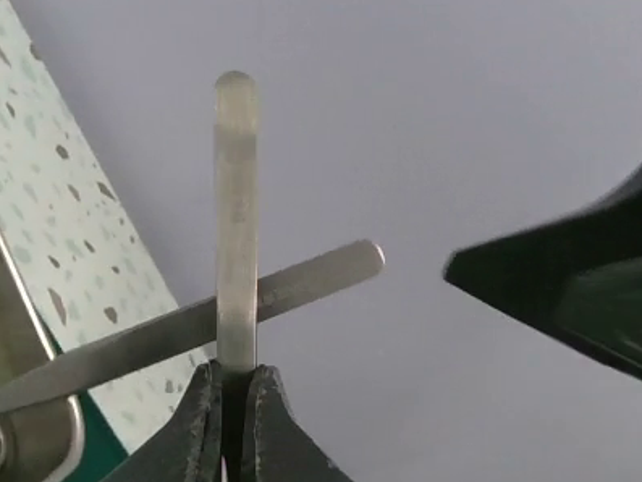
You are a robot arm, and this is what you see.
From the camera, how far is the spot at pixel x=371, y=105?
62.7cm.
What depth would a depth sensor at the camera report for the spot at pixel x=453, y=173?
65.1cm.
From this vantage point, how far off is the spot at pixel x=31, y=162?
45.8cm.
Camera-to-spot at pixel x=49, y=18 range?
58.4cm.
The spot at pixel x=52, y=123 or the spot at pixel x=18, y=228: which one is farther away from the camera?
The spot at pixel x=52, y=123.
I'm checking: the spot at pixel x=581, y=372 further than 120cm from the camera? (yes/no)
No.
